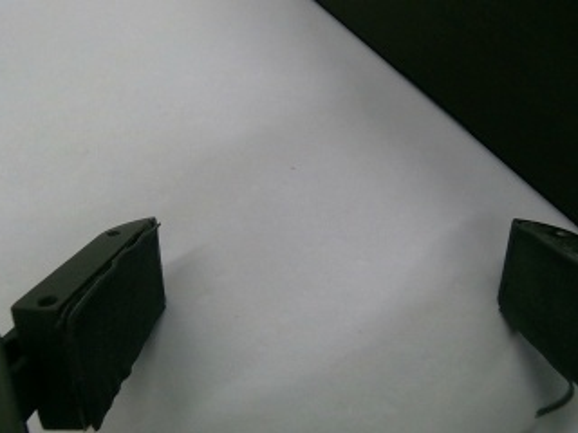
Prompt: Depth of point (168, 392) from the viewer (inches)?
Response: ~3.5 inches

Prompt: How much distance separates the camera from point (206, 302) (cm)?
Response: ~9.9 centimeters

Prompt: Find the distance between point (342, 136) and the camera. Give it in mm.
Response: ~121 millimeters

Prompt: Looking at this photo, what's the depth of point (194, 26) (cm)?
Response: ~14.6 centimeters

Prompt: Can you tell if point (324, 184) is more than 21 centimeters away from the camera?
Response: no

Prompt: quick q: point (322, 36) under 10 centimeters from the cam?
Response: no

